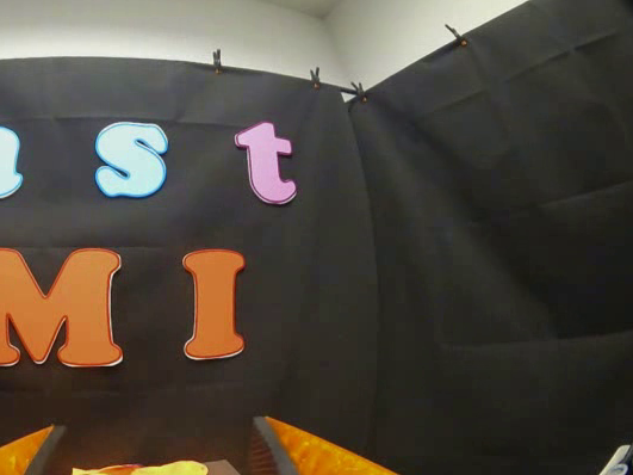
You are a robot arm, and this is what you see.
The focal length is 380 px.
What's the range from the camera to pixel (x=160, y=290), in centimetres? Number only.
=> 88.2
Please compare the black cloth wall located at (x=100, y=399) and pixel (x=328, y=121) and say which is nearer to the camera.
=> black cloth wall located at (x=100, y=399)
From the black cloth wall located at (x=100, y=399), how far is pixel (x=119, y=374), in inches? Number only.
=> 3.5
